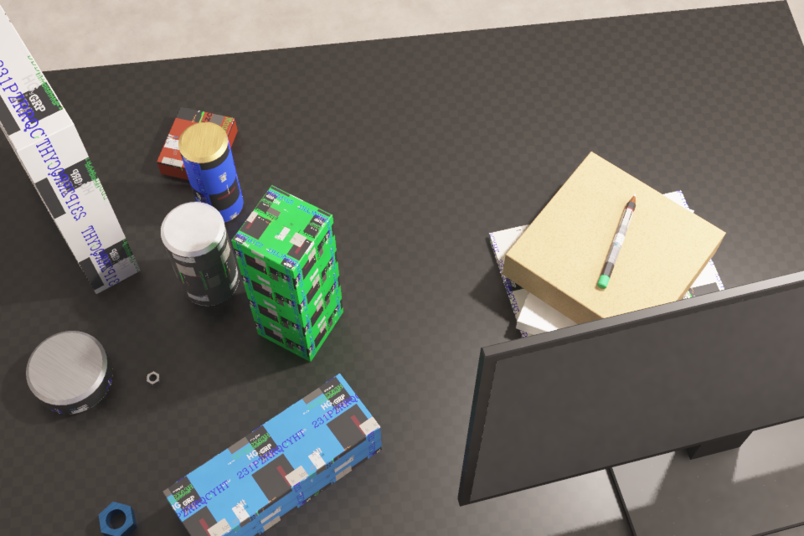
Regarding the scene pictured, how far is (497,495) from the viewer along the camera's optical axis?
1009 millimetres

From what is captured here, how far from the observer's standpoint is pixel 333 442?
41.94 inches

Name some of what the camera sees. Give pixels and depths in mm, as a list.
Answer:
- box (59, 165): 1017 mm

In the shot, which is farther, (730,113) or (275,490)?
(730,113)

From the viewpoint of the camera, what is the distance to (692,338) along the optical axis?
770mm

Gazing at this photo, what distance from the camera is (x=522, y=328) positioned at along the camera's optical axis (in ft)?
3.88

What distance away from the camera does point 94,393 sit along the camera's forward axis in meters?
1.14

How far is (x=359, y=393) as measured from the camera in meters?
1.17

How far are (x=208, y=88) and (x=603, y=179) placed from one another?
0.51 metres

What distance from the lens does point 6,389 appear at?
116.8cm

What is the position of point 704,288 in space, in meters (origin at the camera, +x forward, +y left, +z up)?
(1.212, -0.338, -0.023)

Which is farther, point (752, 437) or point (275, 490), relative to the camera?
point (752, 437)

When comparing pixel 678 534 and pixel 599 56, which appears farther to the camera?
pixel 599 56

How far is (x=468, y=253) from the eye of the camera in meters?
1.25

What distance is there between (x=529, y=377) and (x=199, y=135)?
1.816 feet

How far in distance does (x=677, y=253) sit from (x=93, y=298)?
645 mm

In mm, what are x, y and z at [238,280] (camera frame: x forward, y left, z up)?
(1220, 184, -14)

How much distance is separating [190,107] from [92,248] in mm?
272
